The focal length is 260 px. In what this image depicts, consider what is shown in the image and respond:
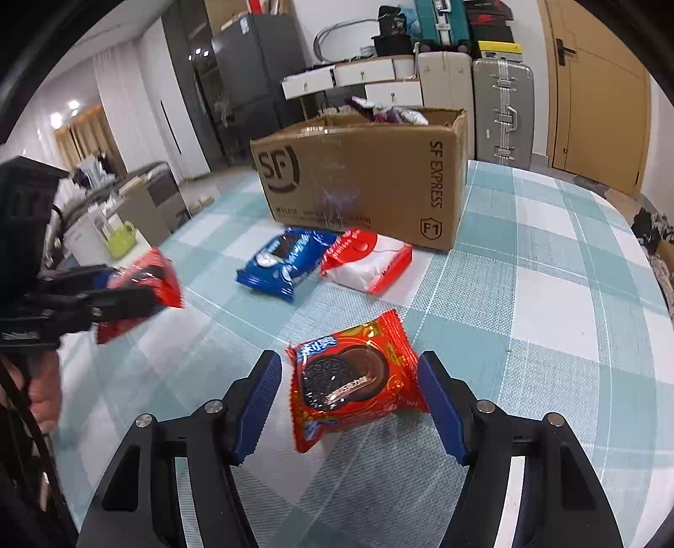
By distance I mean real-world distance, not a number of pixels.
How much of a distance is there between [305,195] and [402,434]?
239mm

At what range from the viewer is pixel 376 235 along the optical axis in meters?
0.232

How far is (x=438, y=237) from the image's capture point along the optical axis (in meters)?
0.224

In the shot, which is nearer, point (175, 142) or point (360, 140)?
point (360, 140)

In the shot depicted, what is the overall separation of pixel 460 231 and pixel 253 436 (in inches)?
10.37

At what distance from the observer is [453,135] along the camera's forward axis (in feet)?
0.505

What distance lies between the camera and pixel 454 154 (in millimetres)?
165

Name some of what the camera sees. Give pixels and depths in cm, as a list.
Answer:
- cardboard box (362, 181): 21.7 cm
- blue cookie pack (282, 259): 23.7 cm
- orange-red cookie pack (358, 384): 12.6 cm

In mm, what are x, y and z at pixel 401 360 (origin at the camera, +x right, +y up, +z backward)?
(28, -36, -133)

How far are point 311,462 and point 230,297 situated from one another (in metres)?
0.185

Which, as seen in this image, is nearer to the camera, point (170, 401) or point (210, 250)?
point (170, 401)

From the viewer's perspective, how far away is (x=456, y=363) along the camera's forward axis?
0.525 ft

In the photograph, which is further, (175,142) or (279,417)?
(175,142)

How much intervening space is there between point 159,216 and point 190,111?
84.47 inches

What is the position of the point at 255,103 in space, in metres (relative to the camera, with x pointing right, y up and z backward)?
(-0.859, 1.746, -1.804)

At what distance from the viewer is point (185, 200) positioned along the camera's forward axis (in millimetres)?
2407

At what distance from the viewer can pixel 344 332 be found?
15.0 centimetres

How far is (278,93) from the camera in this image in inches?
65.82
